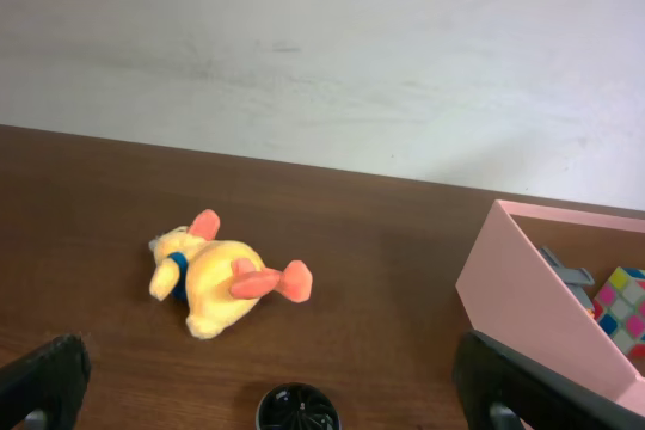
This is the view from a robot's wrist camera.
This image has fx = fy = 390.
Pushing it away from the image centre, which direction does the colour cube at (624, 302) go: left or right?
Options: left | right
right
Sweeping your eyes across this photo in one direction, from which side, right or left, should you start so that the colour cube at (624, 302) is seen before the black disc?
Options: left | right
right
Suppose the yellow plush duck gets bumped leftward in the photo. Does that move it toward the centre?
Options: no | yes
no
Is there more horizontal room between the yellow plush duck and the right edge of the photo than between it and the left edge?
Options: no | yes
yes
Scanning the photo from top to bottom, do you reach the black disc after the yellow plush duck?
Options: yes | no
yes
